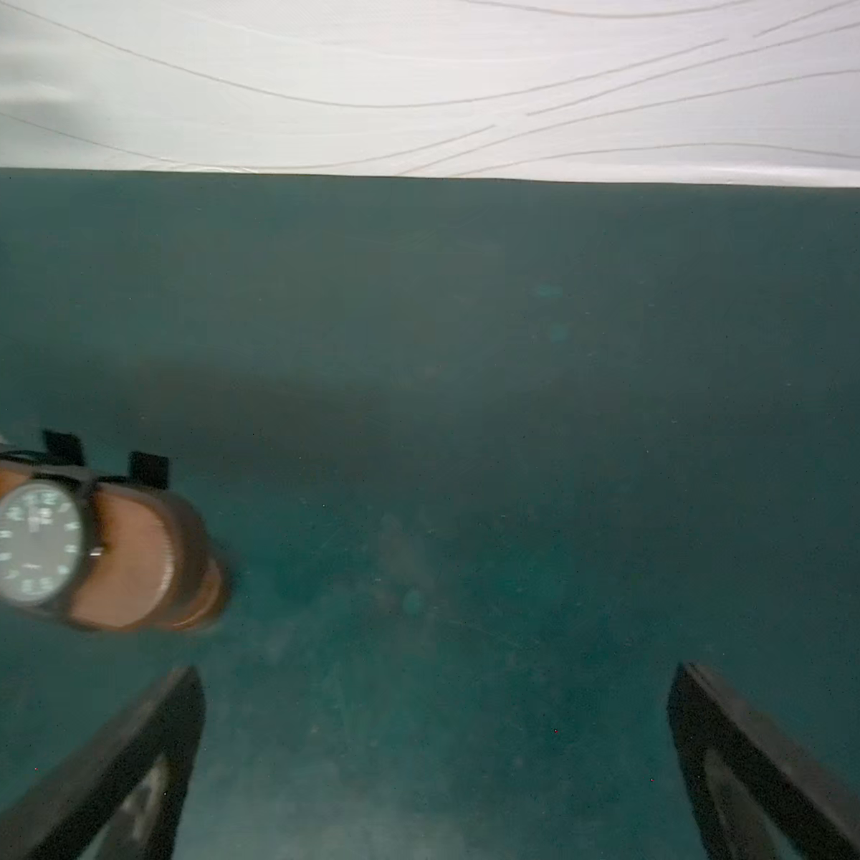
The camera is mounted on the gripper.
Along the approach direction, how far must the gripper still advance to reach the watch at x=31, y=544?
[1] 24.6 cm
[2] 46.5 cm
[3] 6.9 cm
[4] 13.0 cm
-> 3
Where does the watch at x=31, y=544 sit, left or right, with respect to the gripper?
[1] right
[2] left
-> 2
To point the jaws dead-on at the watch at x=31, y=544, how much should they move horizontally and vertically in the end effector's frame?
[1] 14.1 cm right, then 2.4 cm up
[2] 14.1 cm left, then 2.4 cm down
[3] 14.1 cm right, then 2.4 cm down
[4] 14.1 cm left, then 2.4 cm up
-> 2
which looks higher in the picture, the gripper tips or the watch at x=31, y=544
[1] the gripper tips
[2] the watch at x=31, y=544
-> 2
